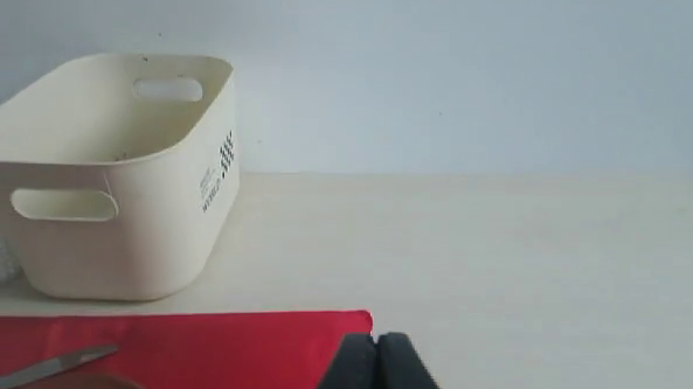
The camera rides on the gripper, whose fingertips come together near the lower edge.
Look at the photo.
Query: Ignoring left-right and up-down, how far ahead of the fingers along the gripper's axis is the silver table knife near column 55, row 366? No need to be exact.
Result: Approximately 27 cm.
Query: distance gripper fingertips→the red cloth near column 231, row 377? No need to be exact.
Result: It's 34 cm.
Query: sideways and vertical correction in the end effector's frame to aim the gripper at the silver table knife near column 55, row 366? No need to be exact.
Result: It's 24 cm left and 18 cm down.
